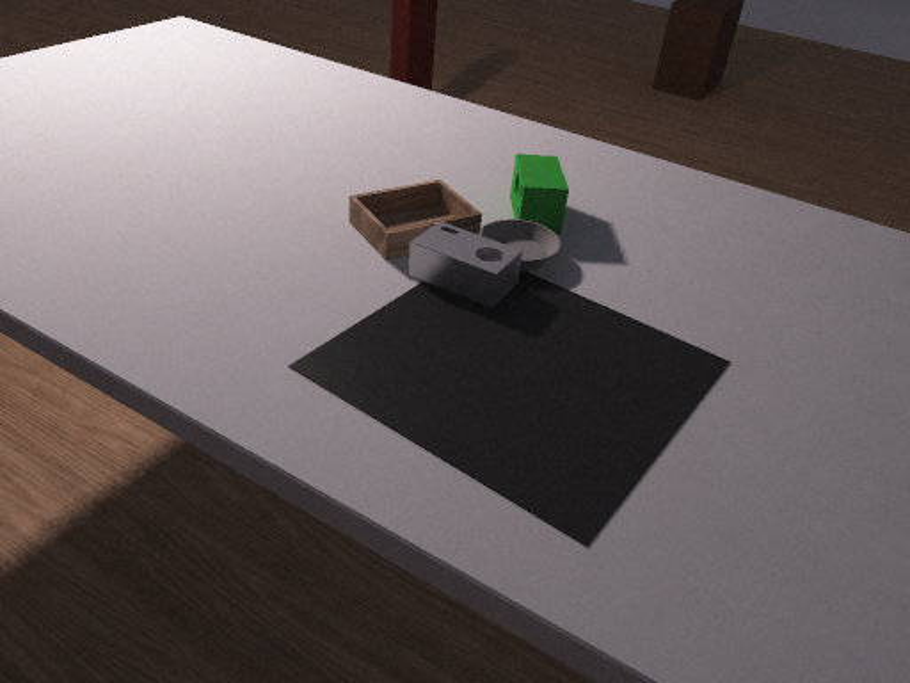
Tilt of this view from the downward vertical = 53 deg
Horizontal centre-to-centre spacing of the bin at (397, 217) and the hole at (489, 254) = 124 millimeters
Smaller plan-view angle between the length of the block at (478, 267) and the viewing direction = 63 deg
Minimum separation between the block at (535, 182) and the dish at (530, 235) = 10 millimeters
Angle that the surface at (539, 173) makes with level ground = 0 deg
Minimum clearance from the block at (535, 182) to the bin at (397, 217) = 46 millimeters
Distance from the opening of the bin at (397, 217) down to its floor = 24 millimeters
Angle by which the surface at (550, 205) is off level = 90 deg
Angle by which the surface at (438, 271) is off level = 90 deg
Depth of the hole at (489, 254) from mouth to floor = 8 millimeters
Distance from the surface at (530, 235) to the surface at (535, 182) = 56 millimeters
